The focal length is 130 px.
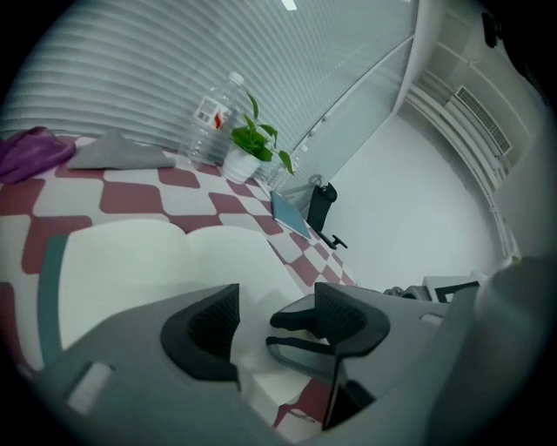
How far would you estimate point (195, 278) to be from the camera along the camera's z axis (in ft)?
0.405

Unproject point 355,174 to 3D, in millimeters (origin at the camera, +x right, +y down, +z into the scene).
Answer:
(1019, -630, 1521)

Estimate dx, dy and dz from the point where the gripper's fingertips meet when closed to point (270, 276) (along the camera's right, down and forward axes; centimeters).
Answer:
(-1.9, 2.9, 8.1)

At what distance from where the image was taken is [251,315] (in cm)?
12.2

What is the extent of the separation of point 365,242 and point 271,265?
187.2 centimetres

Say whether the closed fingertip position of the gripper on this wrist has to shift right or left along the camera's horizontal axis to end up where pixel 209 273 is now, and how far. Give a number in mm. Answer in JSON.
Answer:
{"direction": "left", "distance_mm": 86}

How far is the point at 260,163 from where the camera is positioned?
1.174 ft

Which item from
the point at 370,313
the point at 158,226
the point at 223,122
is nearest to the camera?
the point at 370,313

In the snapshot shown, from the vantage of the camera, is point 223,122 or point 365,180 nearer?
point 223,122

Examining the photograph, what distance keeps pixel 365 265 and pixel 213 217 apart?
81.92 inches

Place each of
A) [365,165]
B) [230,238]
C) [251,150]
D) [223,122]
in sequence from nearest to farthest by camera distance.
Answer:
1. [230,238]
2. [223,122]
3. [251,150]
4. [365,165]

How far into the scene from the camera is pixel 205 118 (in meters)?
0.199

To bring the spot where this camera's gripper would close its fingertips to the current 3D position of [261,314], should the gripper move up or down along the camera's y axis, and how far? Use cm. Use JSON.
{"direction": "down", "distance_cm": 5.0}

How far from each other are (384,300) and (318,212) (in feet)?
5.159

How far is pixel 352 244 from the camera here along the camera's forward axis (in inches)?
66.32

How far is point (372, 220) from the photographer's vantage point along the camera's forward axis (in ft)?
5.043

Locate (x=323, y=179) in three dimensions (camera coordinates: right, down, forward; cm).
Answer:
(53.1, -50.9, 144.4)

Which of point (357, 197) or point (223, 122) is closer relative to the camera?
point (223, 122)

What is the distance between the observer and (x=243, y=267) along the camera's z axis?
0.563 feet

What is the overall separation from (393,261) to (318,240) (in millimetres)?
1858

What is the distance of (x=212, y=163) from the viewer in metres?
0.372

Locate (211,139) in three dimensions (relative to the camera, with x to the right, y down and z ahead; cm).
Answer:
(-14.6, -18.4, 24.6)

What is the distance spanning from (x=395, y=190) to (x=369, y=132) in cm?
81.0

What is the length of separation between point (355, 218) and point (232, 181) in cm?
172.2

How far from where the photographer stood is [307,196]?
155.7 centimetres

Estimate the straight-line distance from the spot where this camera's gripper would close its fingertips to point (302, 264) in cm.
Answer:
19.5

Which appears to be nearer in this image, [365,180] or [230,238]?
[230,238]
